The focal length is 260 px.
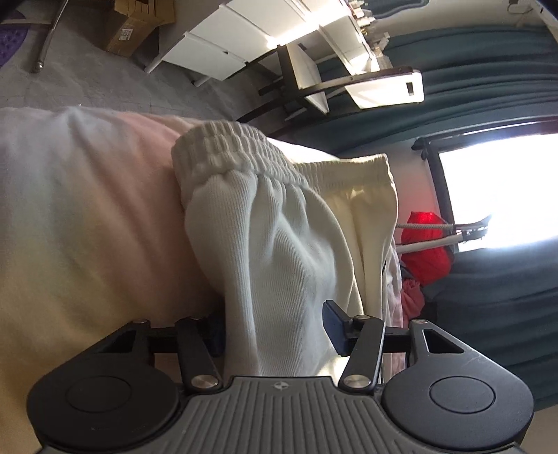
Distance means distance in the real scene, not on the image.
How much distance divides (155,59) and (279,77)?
1092 millimetres

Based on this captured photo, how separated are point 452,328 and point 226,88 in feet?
6.867

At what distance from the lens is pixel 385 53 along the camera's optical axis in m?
1.326

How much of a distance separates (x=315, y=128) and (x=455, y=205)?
1.102 meters

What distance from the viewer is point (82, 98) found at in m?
0.551

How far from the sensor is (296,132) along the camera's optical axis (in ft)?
5.533

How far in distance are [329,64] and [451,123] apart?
0.897 m

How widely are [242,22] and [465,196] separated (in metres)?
1.661

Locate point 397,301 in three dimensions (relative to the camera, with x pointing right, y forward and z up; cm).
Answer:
(30.2, 62.3, -15.2)

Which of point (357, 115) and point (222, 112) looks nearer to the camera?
point (222, 112)

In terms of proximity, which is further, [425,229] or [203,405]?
[425,229]

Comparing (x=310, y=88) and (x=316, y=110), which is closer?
(x=310, y=88)

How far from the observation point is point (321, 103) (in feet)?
4.011

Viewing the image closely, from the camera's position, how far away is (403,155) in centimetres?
153.4

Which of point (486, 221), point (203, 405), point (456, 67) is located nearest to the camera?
point (203, 405)

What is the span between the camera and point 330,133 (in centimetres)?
161.1

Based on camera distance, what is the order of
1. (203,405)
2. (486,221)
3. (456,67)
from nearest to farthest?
(203,405), (486,221), (456,67)

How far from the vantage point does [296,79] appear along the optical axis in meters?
1.025

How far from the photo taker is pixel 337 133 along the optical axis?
1593 mm

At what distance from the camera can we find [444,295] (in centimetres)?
148.9

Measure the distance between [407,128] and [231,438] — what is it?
5.773 feet

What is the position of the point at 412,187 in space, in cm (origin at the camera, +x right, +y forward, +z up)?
(86.4, 154.7, 36.7)

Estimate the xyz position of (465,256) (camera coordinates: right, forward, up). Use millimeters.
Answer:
(1155, 1352, -86)
